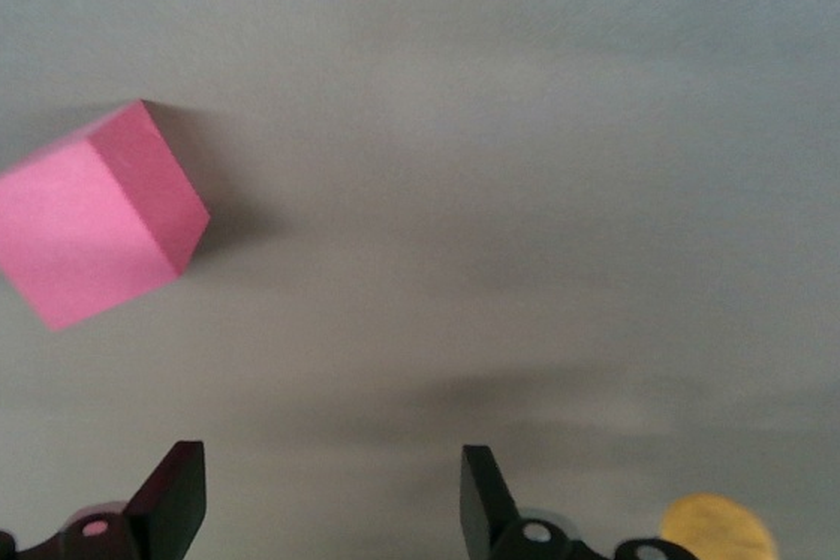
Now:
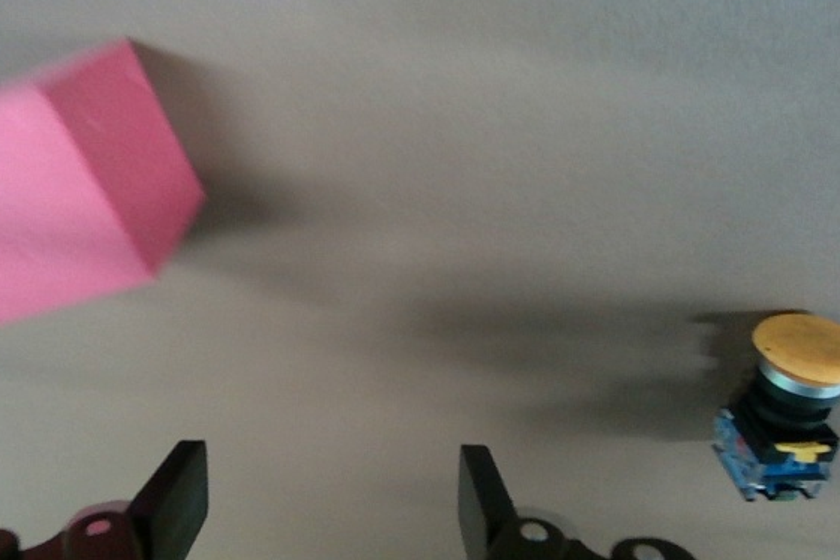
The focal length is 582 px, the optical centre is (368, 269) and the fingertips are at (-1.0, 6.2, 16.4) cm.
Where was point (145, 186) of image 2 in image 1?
[167, 209]
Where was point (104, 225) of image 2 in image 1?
[138, 239]
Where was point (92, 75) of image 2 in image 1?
[119, 128]
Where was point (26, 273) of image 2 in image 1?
[79, 282]
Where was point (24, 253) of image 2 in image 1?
[78, 267]
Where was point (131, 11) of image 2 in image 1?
[141, 79]
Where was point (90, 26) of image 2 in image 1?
[109, 94]
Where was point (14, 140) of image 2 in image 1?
[69, 180]
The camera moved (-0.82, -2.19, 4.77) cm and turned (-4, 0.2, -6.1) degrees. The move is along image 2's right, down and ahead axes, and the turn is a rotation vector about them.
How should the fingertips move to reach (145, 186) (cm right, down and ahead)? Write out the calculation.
Match in image 1: (167, 209)
Lens distortion: small
With the camera's turn undone = (167, 209) rotated by (4, -0.2, 6.1) degrees = (172, 146)
Disparity in y = 146 - 186 = -40 px
Pixels from centre = 146 - 269 = -123 px
Depth = (focal length * move down - pixels from centre * move ahead) / disparity = (582 * (-2.19) - (-123) * 4.77) / (-40) = (-1274.58 - (-586.71)) / (-40) = -687.87 / (-40) = 17.2 cm
Right of the camera = (x - centre x) * depth / focal length = (145 - 368) * 17.2 / 582 = -6.6 cm
Down from the camera = (y - centre y) * depth / focal length = (186 - 269) * 17.2 / 582 = -2.5 cm
Offset = (right, down, depth) - fingertips = (-6.6, -2.5, 17.2) - (-1.0, 6.2, 16.4) = (-5.6, -8.7, 0.8) cm
Between the fingers? no
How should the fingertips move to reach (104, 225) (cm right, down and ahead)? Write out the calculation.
Match in image 1: (138, 239)
Lens distortion: small
With the camera's turn undone = (138, 239) rotated by (4, -0.2, 6.1) degrees = (141, 173)
Disparity in y = 173 - 225 = -52 px
Pixels from centre = 173 - 269 = -96 px
Depth = (focal length * move down - pixels from centre * move ahead) / disparity = (582 * (-2.19) - (-96) * 4.77) / (-52) = (-1274.58 - (-457.92)) / (-52) = -816.66 / (-52) = 15.7 cm
Right of the camera = (x - centre x) * depth / focal length = (104 - 368) * 15.7 / 582 = -7.1 cm
Down from the camera = (y - centre y) * depth / focal length = (225 - 269) * 15.7 / 582 = -1.2 cm
Offset = (right, down, depth) - fingertips = (-7.1, -1.2, 15.7) - (-1.0, 6.2, 16.4) = (-6.1, -7.4, -0.7) cm
Between the fingers? no
